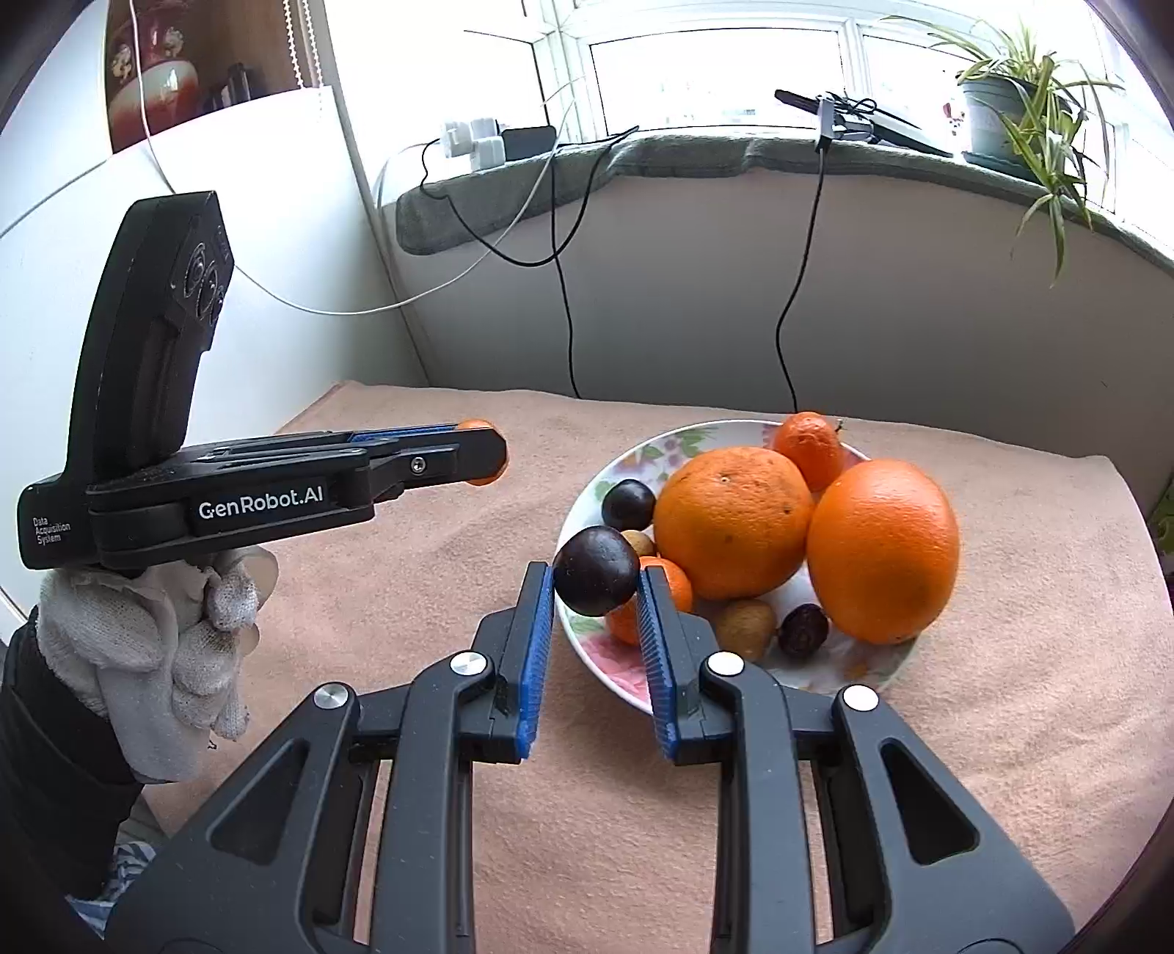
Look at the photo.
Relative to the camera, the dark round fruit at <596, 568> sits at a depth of 11.5 centimeters.
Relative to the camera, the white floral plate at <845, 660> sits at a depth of 15.0 centimeters.
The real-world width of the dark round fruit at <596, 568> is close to 2.3 centimeters.
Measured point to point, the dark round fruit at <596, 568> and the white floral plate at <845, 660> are 12.1 centimeters apart.
